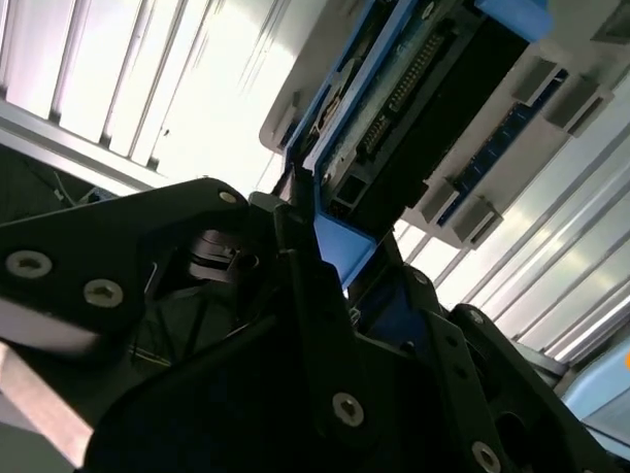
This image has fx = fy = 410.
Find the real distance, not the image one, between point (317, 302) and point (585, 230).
37.6 cm or so.
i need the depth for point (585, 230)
Depth: 36.9 cm.
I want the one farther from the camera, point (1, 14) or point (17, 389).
Point (1, 14) lies farther out.
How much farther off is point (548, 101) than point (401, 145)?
16.6 cm.
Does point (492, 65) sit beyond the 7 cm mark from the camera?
yes
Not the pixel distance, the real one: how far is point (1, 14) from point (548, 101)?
Close to 37.9 cm.
